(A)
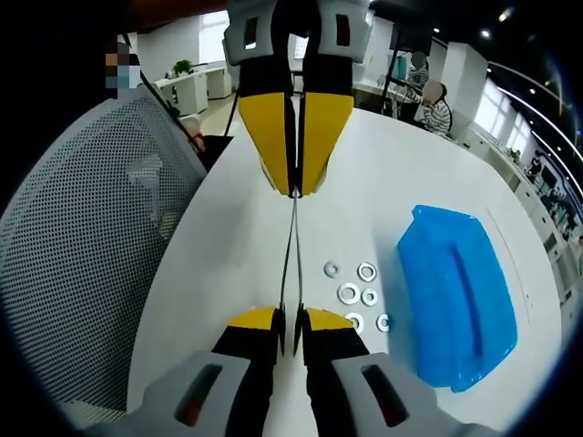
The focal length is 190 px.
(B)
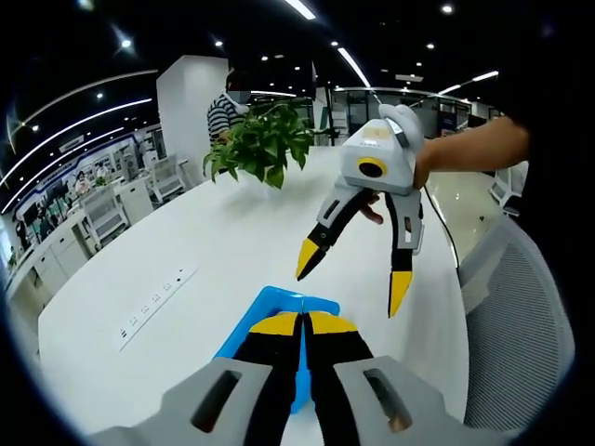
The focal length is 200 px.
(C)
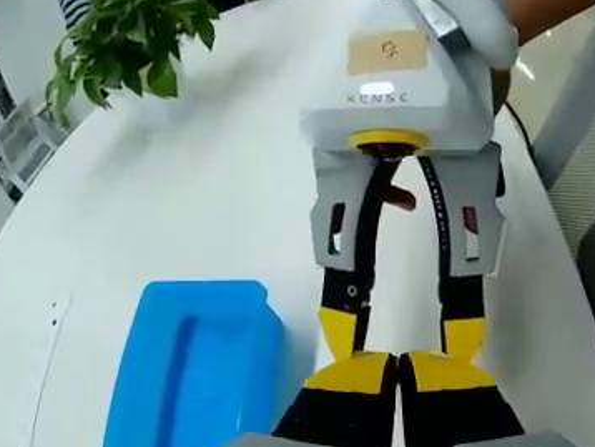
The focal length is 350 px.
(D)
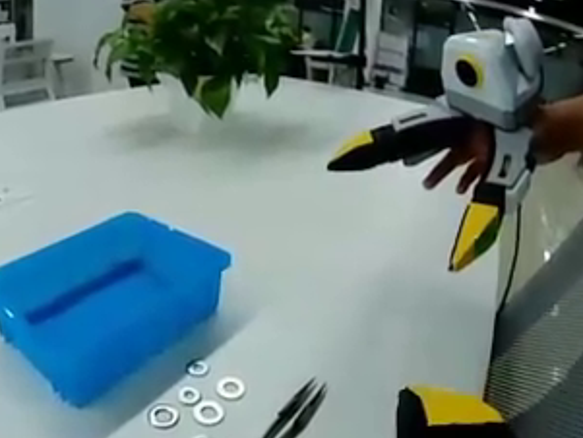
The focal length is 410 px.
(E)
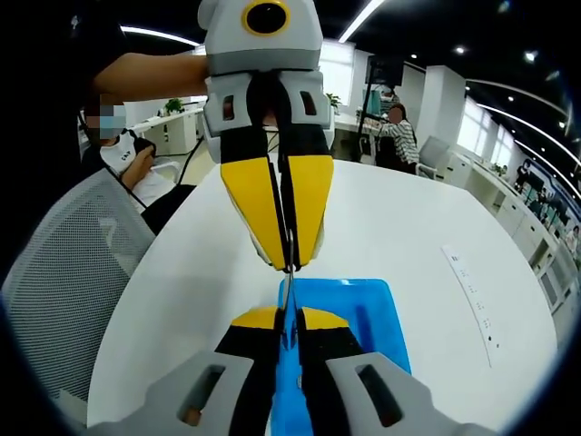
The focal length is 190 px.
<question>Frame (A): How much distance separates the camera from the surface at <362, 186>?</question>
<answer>Close to 253 millimeters.</answer>
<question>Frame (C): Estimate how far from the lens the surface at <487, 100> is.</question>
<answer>I'd say 112 millimeters.</answer>
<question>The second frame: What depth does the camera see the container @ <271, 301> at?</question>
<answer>The depth is 298 millimeters.</answer>
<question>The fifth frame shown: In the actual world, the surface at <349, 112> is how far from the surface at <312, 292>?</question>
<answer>Just about 4253 millimeters.</answer>
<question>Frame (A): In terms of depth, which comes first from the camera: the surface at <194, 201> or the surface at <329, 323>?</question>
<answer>The surface at <329, 323> is nearer.</answer>
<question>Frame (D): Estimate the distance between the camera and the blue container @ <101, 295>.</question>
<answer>About 321 millimeters from the camera.</answer>
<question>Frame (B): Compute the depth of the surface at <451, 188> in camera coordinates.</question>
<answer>Around 2653 millimeters.</answer>
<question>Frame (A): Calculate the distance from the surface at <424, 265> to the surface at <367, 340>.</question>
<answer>Estimated: 78 millimeters.</answer>
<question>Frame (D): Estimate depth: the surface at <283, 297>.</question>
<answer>Roughly 374 millimeters.</answer>
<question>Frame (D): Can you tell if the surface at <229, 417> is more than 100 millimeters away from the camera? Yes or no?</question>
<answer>Yes</answer>
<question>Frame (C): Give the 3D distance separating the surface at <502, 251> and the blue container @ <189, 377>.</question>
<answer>Around 283 millimeters.</answer>
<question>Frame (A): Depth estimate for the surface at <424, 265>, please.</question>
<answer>It's roughly 133 millimeters from the lens.</answer>
